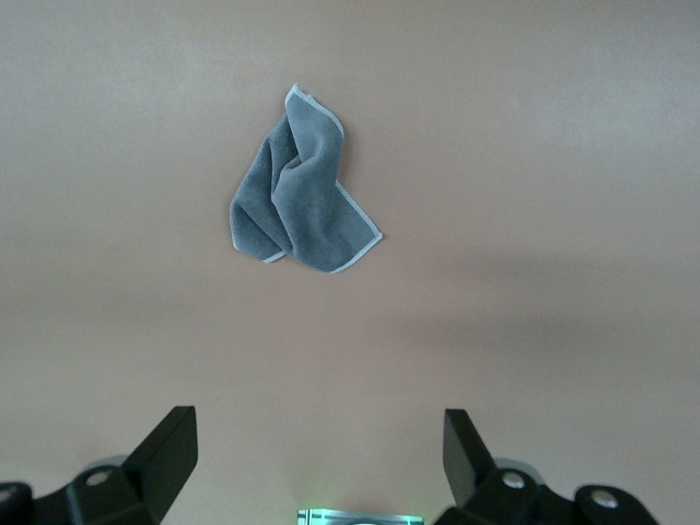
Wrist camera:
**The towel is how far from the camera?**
approx. 0.489 m

